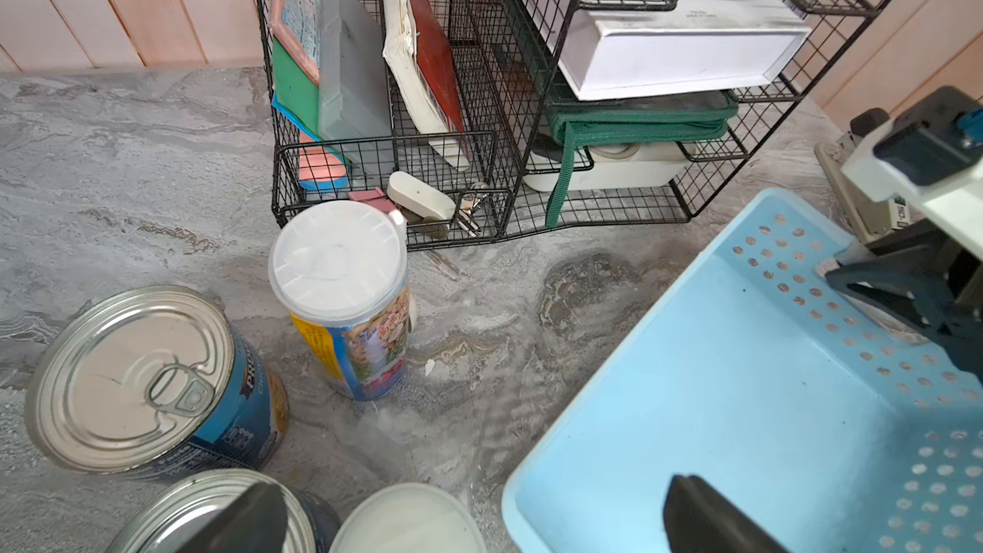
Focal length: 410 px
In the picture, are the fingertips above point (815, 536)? yes
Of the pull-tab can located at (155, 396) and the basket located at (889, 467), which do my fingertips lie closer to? pull-tab can
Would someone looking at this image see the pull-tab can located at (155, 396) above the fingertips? yes
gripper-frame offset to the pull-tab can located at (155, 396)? 15.2 cm left, 5.1 cm down and 8.2 cm forward
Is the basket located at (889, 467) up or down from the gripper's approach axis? down
